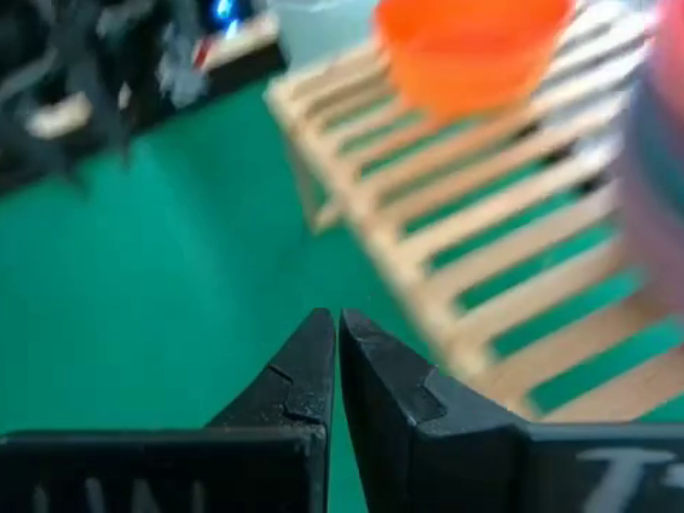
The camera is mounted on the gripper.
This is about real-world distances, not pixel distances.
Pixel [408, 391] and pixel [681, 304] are 6 inches apart.
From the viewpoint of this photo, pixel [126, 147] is 10 inches away.
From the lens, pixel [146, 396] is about 16 inches away.
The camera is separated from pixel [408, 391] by 3 inches.
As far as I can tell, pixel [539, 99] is 12 inches from the camera.
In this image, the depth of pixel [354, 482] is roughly 14 inches.
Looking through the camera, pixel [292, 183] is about 22 inches away.
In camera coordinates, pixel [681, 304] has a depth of 7 inches.
